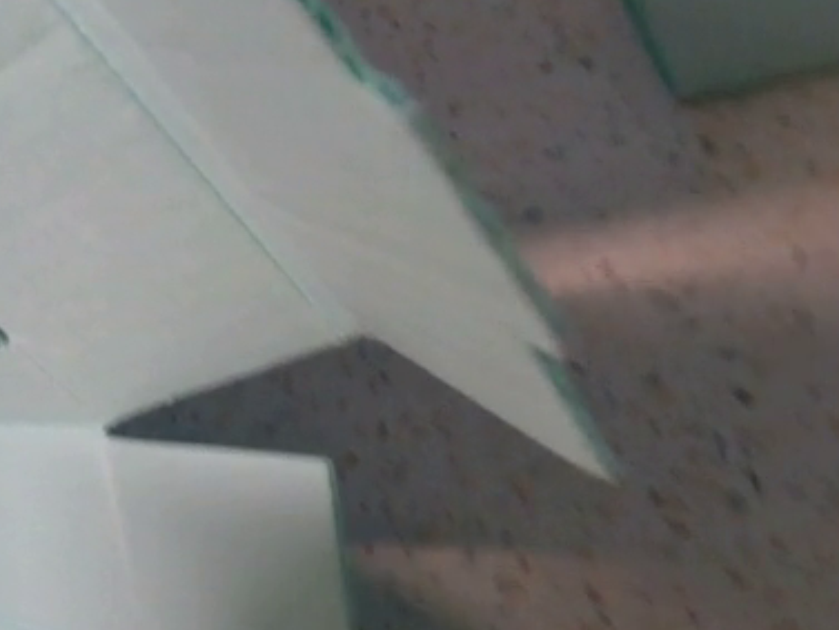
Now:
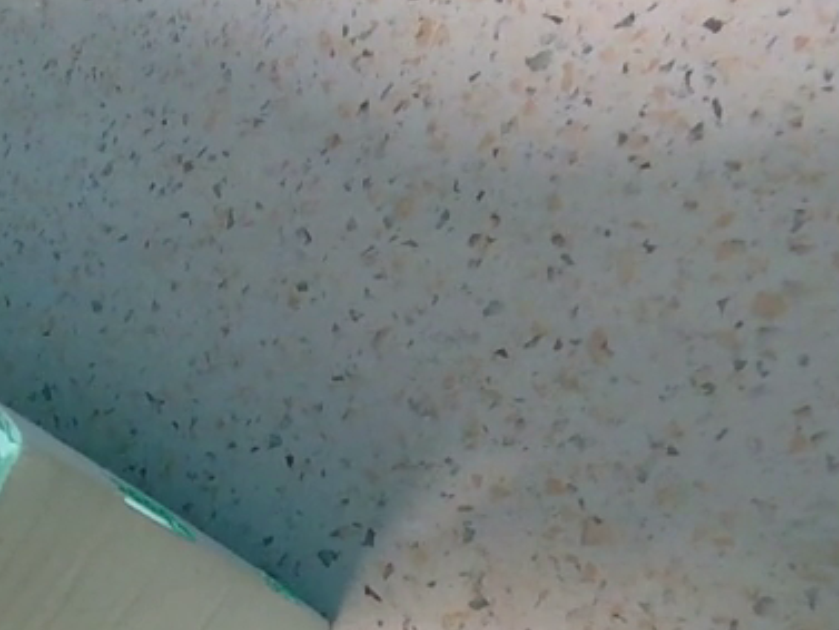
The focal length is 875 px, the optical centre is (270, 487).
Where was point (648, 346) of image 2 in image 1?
out of view
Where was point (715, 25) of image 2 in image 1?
[744, 396]
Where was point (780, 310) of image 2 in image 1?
out of view
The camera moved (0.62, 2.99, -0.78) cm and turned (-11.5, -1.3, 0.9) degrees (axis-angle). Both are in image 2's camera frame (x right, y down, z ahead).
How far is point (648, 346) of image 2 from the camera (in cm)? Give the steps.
Same point in image 1: out of view, so can't triangulate
Depth ≈ 13.3 cm
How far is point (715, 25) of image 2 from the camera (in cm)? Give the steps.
Same point in image 1: (744, 396)
Lens distortion: small
Without the rotation = (744, 396) rotated by (11.5, 1.3, -0.9) degrees = (789, 201)
Parallax in y = 201 − 25 = 176 px
Pixels from centre = 201 − 487 = -286 px
Depth = (focal length × move down − pixels from centre × move ahead) / parallax = (875 × 2.99 − (-286) × (-0.78)) / 176 = (2616.25 − 223.08) / 176 = 2393.17 / 176 = 13.6 cm
